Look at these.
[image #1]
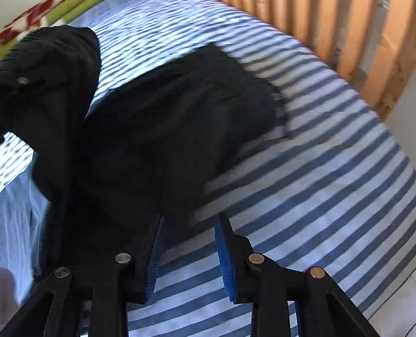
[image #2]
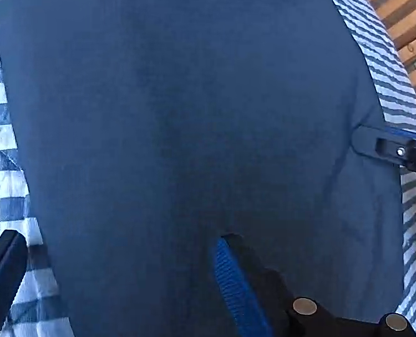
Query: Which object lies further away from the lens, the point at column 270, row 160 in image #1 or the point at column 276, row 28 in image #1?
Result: the point at column 276, row 28 in image #1
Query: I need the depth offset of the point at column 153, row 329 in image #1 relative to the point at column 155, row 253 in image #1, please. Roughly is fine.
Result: 67 millimeters
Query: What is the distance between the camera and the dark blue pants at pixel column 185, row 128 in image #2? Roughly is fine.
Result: 171 millimeters
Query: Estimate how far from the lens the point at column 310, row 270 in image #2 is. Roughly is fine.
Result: 196 millimeters
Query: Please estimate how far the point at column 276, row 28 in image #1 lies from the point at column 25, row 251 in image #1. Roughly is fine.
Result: 631 millimeters
